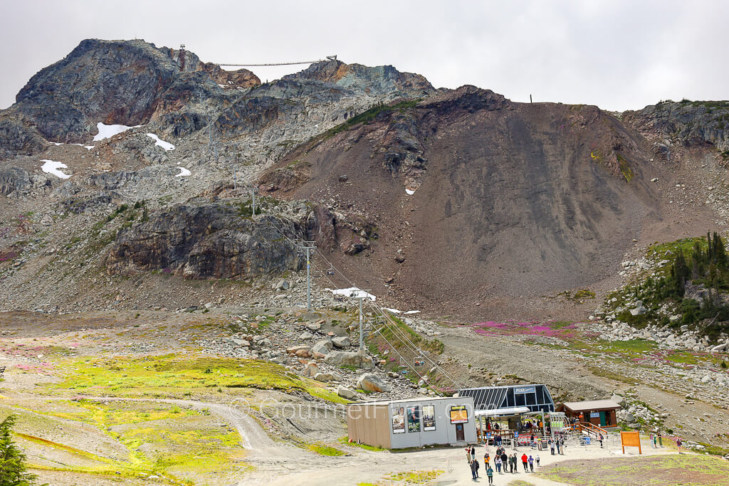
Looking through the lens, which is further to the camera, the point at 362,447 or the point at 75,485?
the point at 362,447

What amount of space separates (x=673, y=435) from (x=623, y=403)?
452 cm

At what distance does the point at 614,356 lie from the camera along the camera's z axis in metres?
57.2

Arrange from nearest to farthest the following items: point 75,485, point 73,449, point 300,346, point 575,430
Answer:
point 75,485
point 73,449
point 575,430
point 300,346

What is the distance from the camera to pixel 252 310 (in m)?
79.4

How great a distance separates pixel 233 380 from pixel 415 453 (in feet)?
67.1

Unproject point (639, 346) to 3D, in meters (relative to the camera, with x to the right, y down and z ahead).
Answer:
(30.80, 11.64, 60.94)

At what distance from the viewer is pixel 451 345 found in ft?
199

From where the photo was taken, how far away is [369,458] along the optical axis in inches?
1284

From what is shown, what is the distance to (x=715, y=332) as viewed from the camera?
6031 cm

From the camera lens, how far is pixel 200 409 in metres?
38.9

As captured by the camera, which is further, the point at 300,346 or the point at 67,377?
the point at 300,346

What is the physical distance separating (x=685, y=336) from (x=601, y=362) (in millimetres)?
13951

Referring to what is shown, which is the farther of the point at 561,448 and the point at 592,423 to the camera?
the point at 592,423

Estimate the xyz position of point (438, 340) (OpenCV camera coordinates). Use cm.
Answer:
(856, 1122, 6262)

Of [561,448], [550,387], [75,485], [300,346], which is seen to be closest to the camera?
[75,485]

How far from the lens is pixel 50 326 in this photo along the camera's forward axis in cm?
7800

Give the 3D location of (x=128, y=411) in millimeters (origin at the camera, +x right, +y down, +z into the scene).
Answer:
(-16326, 11672, 37656)

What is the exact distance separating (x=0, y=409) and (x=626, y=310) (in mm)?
68718

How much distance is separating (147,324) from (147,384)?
3146cm

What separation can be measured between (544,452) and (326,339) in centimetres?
3705

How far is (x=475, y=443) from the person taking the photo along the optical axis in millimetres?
36531

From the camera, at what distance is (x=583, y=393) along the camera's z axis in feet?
150
